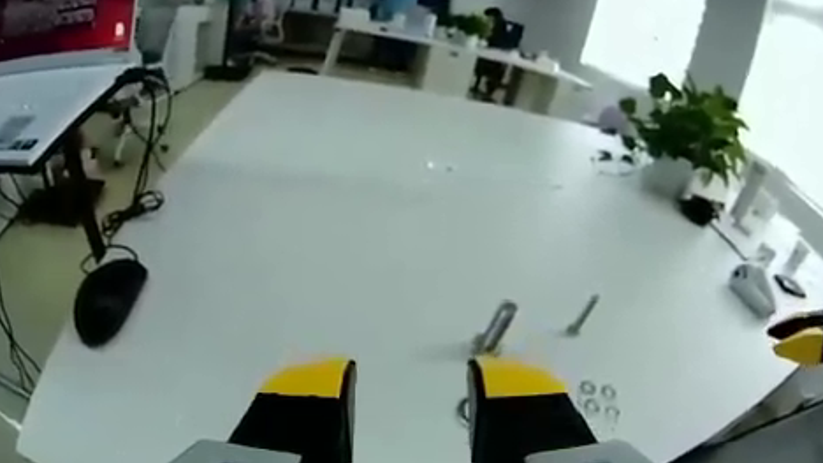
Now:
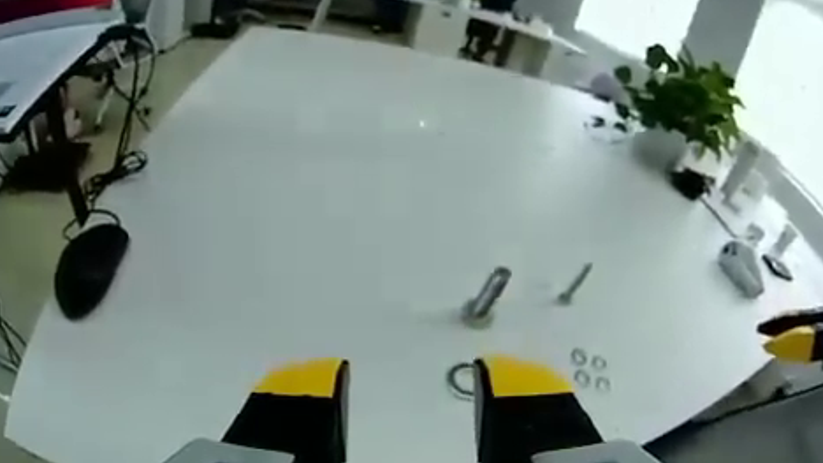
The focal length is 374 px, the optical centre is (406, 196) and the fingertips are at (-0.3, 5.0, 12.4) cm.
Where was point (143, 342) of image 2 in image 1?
[159, 371]
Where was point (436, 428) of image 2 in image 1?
[441, 456]
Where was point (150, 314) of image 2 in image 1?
[165, 344]
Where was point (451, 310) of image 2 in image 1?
[459, 344]
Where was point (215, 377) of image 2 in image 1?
[227, 404]
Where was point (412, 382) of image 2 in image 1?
[417, 413]
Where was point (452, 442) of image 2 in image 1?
out of view
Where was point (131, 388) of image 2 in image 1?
[146, 413]
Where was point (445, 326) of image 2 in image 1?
[453, 359]
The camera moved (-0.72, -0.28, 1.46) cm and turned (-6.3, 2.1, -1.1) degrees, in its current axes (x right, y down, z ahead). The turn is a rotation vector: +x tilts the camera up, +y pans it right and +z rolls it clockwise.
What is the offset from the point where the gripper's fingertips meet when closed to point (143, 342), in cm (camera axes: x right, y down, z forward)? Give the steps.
In image 1: (159, 371)
Lens distortion: too large to triangulate
Depth ~ 23.7 cm
Right of the camera ~ -22.1 cm
Down from the camera ~ 12.2 cm
Offset = (right, down, depth) - fingertips = (-22.1, 12.2, 23.7) - (-0.3, 5.0, 12.4) = (-21.8, 7.2, 11.3) cm
Would closing now pinch that exact spot? no
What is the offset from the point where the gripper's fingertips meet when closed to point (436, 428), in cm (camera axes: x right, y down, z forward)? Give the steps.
In image 1: (441, 456)
Lens distortion: too large to triangulate
Depth ~ 25.2 cm
Right of the camera ~ 2.4 cm
Down from the camera ~ 18.3 cm
Offset = (right, down, depth) - fingertips = (2.4, 18.3, 25.2) - (-0.3, 5.0, 12.4) = (2.7, 13.3, 12.8) cm
Would closing now pinch that exact spot? no
